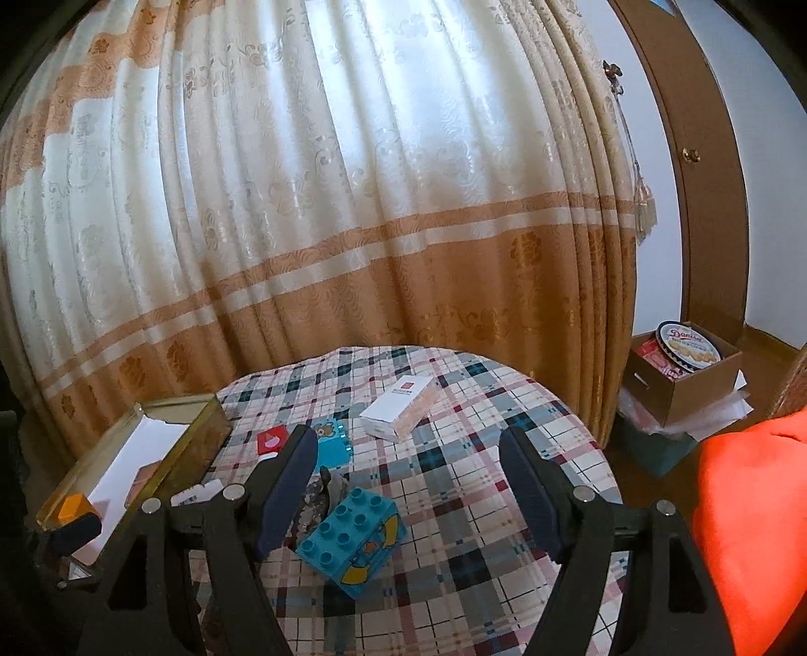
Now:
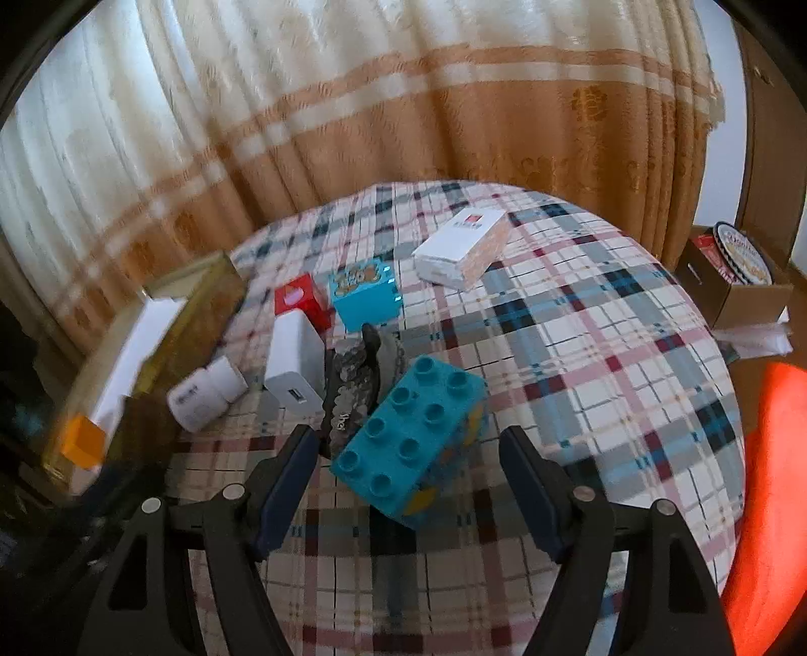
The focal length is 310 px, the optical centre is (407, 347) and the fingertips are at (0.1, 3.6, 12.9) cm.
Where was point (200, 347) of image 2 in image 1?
[196, 468]
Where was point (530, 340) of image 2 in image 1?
[441, 476]
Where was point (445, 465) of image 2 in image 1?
[371, 554]
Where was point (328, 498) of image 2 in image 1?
[294, 580]
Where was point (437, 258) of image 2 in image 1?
[376, 419]
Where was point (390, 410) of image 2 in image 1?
[334, 518]
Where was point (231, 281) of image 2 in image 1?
[220, 419]
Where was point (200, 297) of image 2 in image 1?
[197, 428]
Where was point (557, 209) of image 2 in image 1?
[478, 368]
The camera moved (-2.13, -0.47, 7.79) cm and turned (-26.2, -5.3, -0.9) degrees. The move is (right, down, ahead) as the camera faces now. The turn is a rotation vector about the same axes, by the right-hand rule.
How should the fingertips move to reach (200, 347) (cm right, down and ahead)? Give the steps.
In image 1: (196, 468)
Lens distortion: too large to triangulate
Estimated depth ≈ 22.8 cm
Right of the camera ≈ -18.1 cm
Down from the camera ≈ 0.0 cm
From the fingertips = (right, down, depth) - fingertips = (-18.1, 0.0, 22.8) - (0.1, 3.6, 12.9) = (-18.2, -3.6, 9.9) cm
Would closing now pinch that exact spot? no
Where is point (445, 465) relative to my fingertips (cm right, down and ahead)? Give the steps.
In image 1: (371, 554)
Lens distortion: too large to triangulate
Estimated depth ≈ 11.3 cm
Right of the camera ≈ 1.5 cm
Down from the camera ≈ 4.6 cm
From the fingertips = (right, down, depth) - fingertips = (1.5, 4.6, 11.3) - (0.1, 3.6, 12.9) = (1.4, 1.0, -1.6) cm
Would closing now pinch that exact spot? yes
